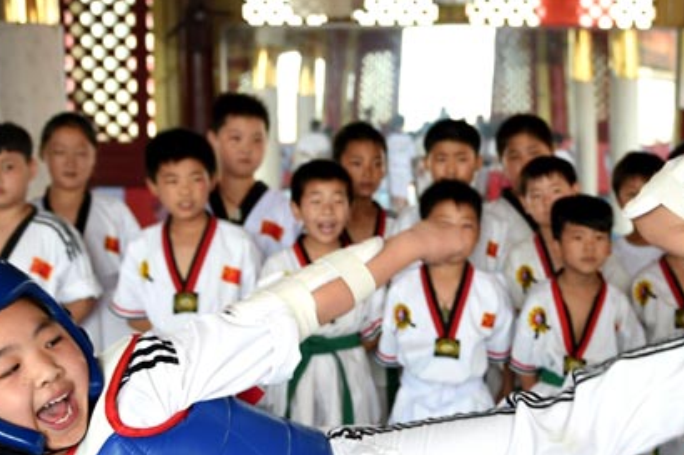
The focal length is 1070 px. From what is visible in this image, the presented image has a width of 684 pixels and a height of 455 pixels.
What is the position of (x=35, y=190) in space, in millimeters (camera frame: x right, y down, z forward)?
(-2094, -236, 7813)

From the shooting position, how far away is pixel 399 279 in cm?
358

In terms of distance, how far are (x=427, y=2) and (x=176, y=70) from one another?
2.35 metres

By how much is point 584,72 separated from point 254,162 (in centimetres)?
526

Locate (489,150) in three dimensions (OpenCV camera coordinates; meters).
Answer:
(1.21, -0.63, 8.73)

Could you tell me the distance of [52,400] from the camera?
69.4 inches

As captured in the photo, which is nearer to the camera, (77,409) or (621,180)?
(77,409)

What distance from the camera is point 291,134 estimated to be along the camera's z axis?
9164 mm

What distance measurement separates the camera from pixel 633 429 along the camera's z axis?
198cm

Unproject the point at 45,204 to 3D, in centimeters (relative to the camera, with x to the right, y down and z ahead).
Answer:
(-112, -8, 429)

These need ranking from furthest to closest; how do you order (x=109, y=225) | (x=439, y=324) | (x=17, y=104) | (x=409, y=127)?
(x=409, y=127), (x=17, y=104), (x=109, y=225), (x=439, y=324)

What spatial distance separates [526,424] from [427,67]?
24.1 ft

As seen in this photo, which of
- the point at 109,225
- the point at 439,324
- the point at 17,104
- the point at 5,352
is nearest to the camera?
the point at 5,352

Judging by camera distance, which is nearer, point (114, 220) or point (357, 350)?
point (357, 350)

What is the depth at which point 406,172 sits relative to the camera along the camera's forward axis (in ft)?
28.7

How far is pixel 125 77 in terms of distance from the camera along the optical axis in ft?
33.1

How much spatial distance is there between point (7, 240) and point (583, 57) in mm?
6266

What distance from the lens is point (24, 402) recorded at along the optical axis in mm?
1758

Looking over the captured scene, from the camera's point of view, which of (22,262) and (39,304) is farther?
(22,262)

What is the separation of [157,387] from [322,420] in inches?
73.3

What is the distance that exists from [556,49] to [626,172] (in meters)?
5.12

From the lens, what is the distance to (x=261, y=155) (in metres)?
4.43

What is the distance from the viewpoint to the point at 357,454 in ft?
6.71
